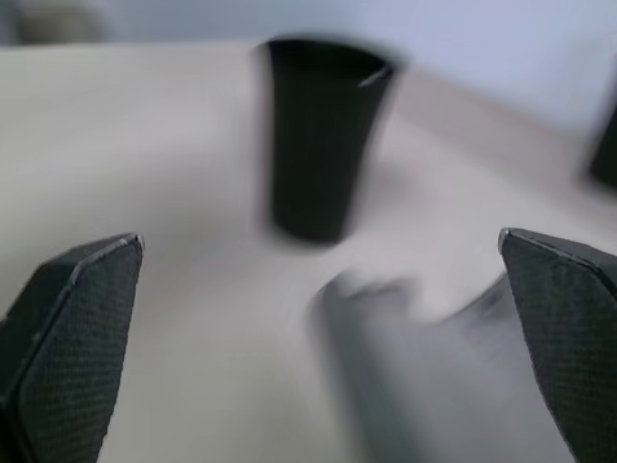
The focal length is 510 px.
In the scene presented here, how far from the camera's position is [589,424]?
0.076 meters

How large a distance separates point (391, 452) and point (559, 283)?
0.127 meters

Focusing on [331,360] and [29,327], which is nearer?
[29,327]

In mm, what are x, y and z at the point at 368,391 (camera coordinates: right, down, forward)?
(24, 64, 209)

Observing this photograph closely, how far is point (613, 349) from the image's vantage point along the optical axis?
0.071 meters

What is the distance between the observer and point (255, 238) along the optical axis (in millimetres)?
331

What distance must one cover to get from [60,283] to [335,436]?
0.174m

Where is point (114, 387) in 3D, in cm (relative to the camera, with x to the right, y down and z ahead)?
(-3.2, 2.6, 8.3)

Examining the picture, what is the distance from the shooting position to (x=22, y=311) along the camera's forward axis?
0.204ft

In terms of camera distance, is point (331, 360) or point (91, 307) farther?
point (331, 360)

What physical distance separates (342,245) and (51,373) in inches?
11.16

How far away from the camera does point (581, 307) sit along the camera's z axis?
0.255 feet

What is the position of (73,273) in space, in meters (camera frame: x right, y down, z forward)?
(-0.033, 0.006, 0.069)

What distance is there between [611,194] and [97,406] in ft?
1.650

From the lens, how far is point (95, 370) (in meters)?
0.074

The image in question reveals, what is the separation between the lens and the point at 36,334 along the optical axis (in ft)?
0.192

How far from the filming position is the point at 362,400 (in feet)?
0.692

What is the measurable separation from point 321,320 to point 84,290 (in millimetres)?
189

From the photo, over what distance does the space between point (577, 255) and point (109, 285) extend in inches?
2.88

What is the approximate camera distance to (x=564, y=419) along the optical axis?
0.269 ft
